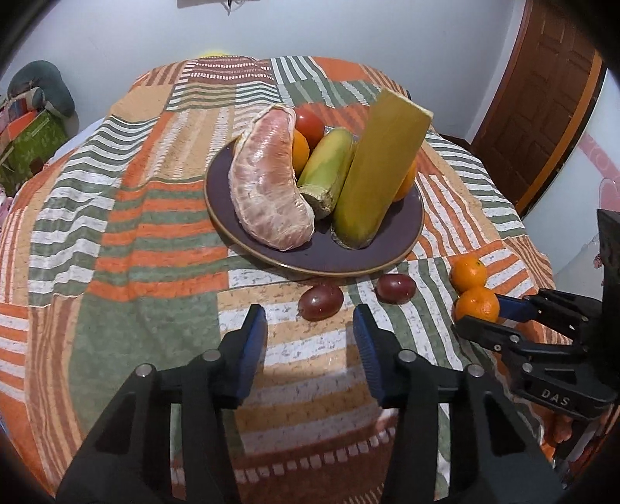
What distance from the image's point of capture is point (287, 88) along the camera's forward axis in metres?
0.37

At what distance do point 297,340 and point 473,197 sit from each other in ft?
0.92

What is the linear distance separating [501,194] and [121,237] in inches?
20.06

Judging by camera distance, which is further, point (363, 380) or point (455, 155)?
point (455, 155)

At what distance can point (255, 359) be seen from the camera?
90 mm

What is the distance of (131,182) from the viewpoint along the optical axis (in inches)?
6.91

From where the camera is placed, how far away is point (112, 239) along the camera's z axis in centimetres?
14.5

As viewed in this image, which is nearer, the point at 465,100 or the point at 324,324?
the point at 324,324

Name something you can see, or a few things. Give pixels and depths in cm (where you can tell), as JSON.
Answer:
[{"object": "dark purple plate", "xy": [403, 248], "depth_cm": 16.9}, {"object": "peeled pomelo", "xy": [271, 182], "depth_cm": 14.6}, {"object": "wooden door", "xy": [543, 97]}, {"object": "tomato", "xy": [310, 122], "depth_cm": 20.8}]

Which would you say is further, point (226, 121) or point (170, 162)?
point (226, 121)

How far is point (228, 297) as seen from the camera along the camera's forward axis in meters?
0.14

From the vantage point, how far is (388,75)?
3.787ft

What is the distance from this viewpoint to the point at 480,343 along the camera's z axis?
0.12 m

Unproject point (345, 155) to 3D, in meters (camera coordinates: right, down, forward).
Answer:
(0.029, -0.079, 0.189)

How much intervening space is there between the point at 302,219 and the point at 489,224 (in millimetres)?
240

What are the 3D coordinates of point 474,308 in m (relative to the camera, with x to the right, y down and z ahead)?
(0.119, 0.043, 0.141)

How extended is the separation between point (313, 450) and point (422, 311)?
11.5cm

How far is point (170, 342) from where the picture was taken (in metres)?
0.11
